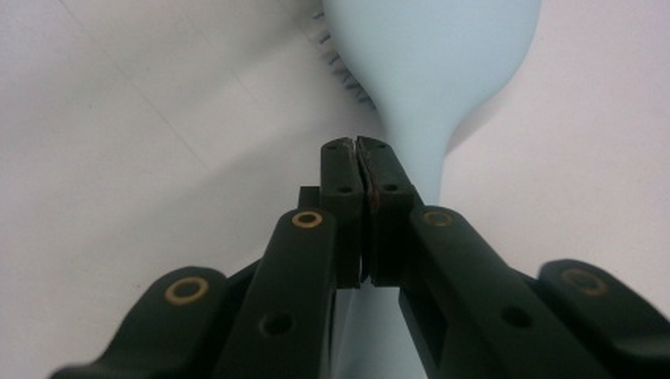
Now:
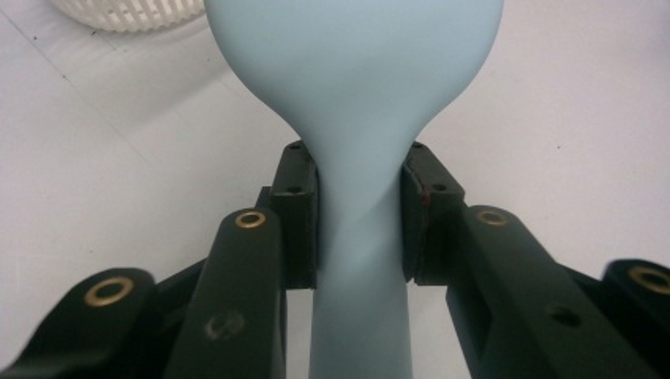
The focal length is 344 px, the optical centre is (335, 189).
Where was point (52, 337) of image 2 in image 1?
on the gripper
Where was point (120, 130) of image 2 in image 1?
[161, 107]
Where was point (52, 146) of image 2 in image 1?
[64, 125]
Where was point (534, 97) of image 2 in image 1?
out of view
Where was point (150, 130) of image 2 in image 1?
[205, 111]
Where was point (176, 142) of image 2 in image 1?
[242, 134]
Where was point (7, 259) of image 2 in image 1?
[35, 290]
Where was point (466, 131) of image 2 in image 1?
[619, 149]
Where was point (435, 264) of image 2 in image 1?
on the gripper
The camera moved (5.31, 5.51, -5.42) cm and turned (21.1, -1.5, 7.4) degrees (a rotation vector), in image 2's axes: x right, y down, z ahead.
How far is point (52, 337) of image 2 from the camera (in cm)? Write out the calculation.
In image 1: it moves with the camera, so can't triangulate
Depth ≈ 4.9 cm
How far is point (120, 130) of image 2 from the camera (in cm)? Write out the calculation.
In image 1: (161, 107)
Lens distortion: small
With the camera's turn undone = (161, 107) rotated by (-21.1, 1.5, -7.4) degrees = (173, 257)
Shift in y = 257 - 130 = 127 px
Pixels from centre = 257 - 189 = 68 px
Depth = (focal length · move down - pixels from centre · move ahead) / shift = (344 · 5.51 - 68 · (-5.42)) / 127 = (1895.44 - (-368.56)) / 127 = 2264 / 127 = 17.8 cm
